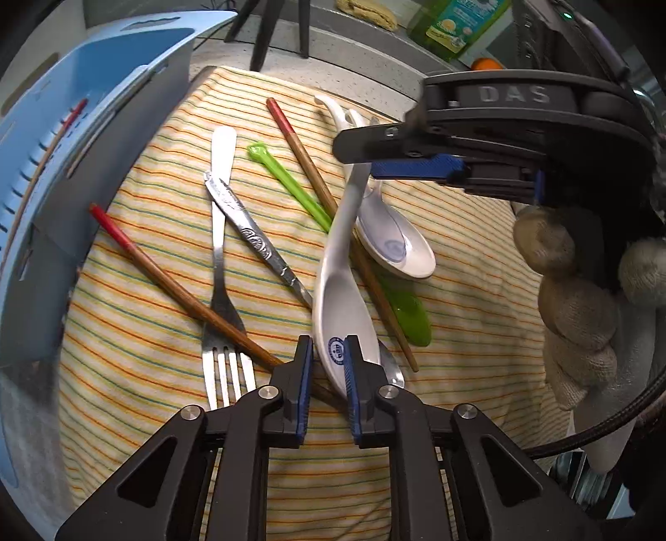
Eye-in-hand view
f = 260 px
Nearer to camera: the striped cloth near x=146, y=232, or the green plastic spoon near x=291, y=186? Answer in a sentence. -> The nearer one is the striped cloth.
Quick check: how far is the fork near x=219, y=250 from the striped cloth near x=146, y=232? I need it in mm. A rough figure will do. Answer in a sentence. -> I'd say 45 mm.
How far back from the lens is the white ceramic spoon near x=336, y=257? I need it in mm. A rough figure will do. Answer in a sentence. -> It's about 129 mm away.
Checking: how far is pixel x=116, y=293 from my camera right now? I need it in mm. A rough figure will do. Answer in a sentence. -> The depth is 99 mm.
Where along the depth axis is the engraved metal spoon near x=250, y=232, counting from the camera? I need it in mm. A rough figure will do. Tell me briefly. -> 132 mm.
